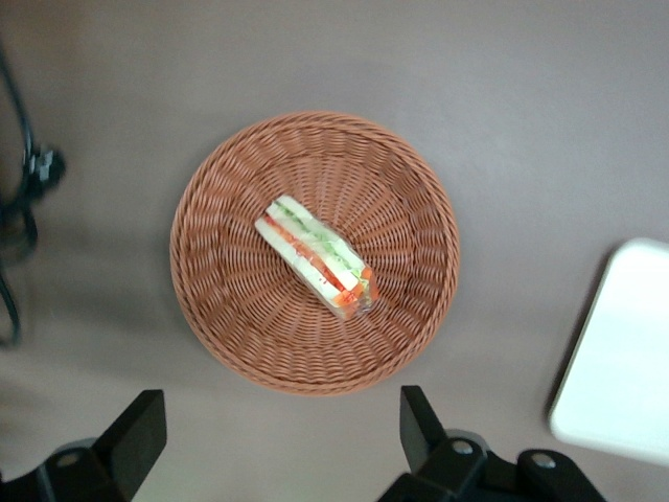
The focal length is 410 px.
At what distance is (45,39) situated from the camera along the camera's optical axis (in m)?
0.408

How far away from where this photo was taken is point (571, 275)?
492 mm

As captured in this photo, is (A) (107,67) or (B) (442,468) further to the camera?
(A) (107,67)

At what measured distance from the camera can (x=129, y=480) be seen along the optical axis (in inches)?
4.62

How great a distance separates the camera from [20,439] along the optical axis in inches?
19.02

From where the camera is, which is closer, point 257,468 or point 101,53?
point 101,53

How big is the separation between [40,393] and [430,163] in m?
0.527

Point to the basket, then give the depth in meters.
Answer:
(225, 315), 0.445 meters

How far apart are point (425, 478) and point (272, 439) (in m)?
0.466

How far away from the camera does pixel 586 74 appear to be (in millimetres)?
448

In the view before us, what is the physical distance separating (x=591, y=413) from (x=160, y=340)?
0.552m

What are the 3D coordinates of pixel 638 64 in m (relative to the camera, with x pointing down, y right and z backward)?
(-0.214, 0.335, -0.450)

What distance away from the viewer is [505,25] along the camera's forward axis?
0.433m

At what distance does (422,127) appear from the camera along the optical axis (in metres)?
0.447

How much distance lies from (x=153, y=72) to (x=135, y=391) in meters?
0.362

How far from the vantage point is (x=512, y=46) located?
17.24 inches

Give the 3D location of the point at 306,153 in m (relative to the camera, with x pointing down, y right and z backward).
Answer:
(-0.110, -0.032, -0.432)

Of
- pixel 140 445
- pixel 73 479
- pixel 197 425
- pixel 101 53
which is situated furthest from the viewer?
pixel 197 425
